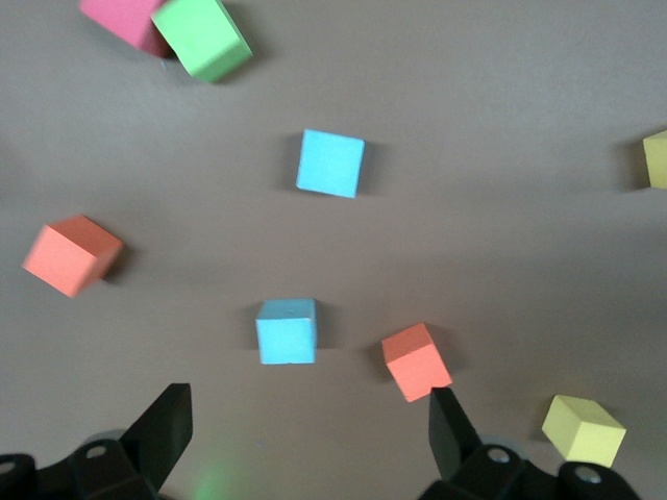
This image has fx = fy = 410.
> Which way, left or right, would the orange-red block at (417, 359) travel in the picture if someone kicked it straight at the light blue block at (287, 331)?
left
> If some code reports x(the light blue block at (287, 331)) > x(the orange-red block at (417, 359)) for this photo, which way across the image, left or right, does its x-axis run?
left
